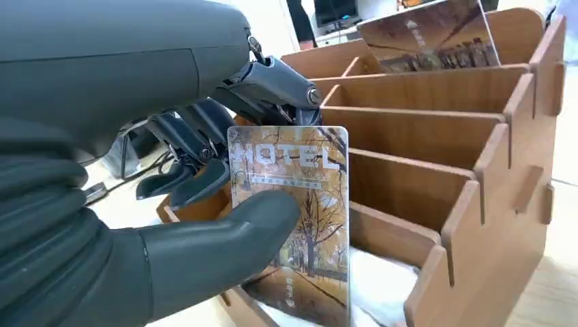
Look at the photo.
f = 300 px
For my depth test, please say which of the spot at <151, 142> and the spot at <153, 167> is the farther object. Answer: the spot at <151, 142>
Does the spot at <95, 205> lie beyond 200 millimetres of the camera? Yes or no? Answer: yes
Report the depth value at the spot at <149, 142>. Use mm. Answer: about 724 millimetres
